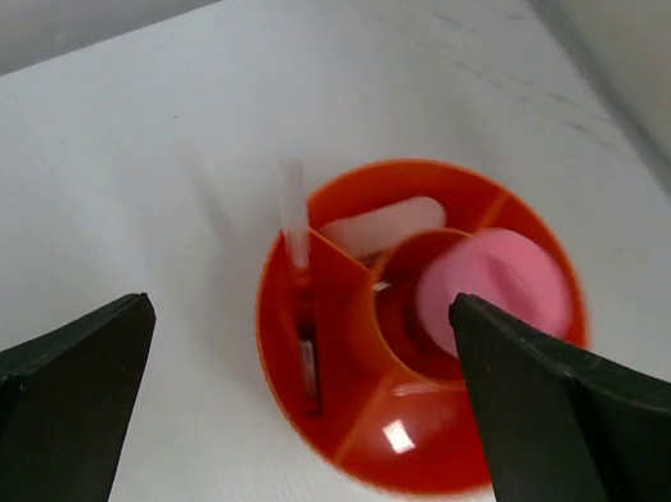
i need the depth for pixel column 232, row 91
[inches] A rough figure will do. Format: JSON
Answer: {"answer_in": 13}
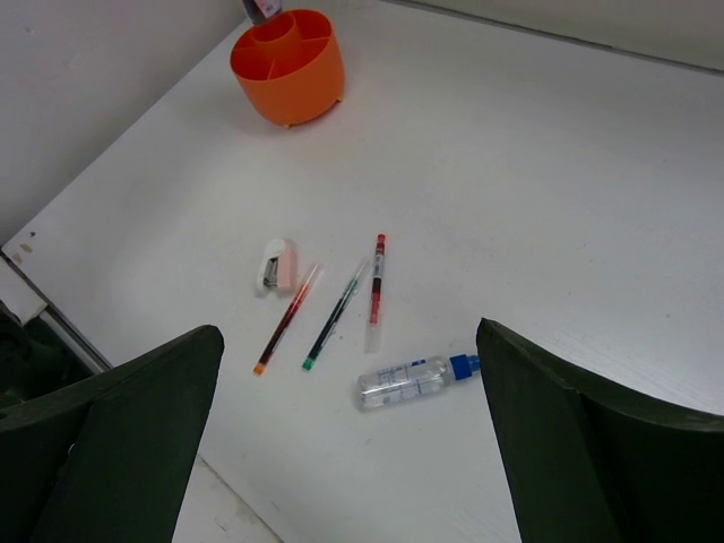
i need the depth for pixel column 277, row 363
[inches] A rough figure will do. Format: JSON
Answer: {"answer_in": 19}
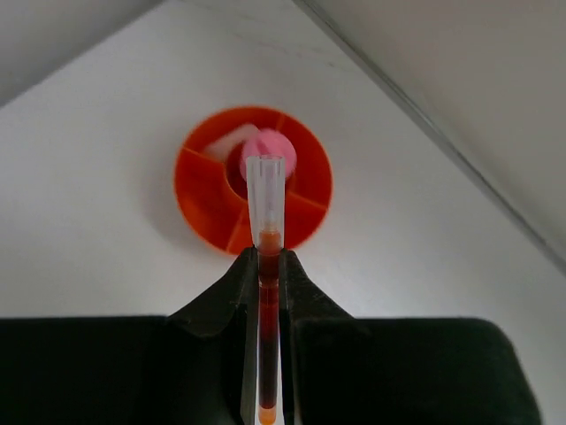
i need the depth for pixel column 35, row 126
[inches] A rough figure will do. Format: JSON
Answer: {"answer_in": 15}
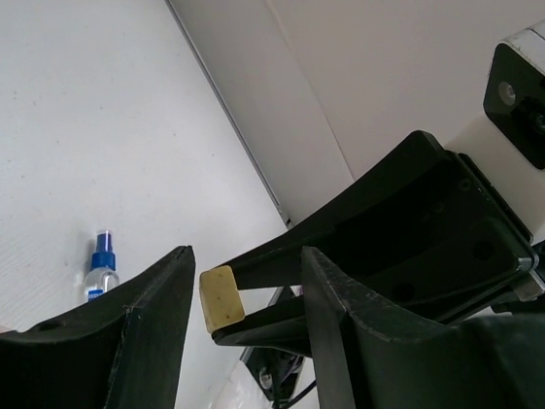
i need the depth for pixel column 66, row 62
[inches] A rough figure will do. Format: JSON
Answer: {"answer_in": 17}
